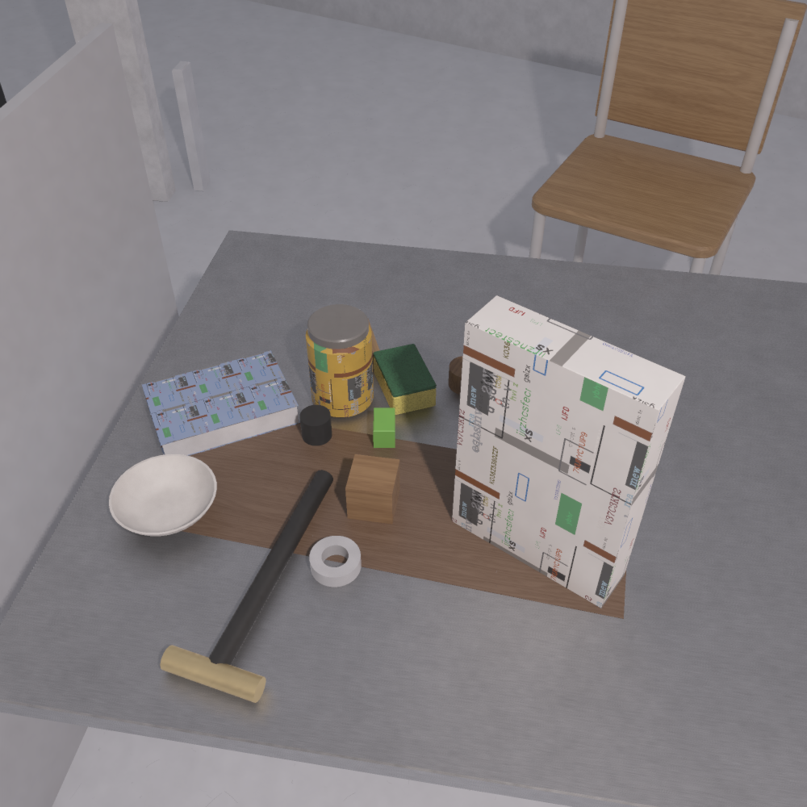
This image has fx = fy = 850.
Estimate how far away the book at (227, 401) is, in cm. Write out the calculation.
Real size ≈ 18.8 cm
Edge pixels: (153, 423), (288, 385)
Size in pixels = √((288 − 153)² + (423 − 385)²) = 140 px
Distance = focal length × real size / size in pixels = 850 × 18.8 / 140 = 114.1 cm
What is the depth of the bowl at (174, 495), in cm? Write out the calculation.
Real size ≈ 12.8 cm
Edge pixels: (110, 495), (215, 495)
Size in pixels = 215 − 110 = 105 px
Distance = focal length × real size / size in pixels = 850 × 12.8 / 105 = 103.6 cm
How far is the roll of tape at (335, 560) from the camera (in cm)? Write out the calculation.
Real size ≈ 6.2 cm
Edge pixels: (335, 536), (335, 586)
Size in pixels = 586 − 536 = 50 px
Distance = focal length × real size / size in pixels = 850 × 6.2 / 50 = 105.4 cm
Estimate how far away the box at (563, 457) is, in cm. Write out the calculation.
Real size ≈ 21.5 cm
Edge pixels: (459, 413), (648, 494)
Size in pixels = √((648 − 459)² + (494 − 413)²) = 206 px
Distance = focal length × real size / size in pixels = 850 × 21.5 / 206 = 88.7 cm
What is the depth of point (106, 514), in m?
1.064
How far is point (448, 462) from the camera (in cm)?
113.0
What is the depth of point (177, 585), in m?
0.987
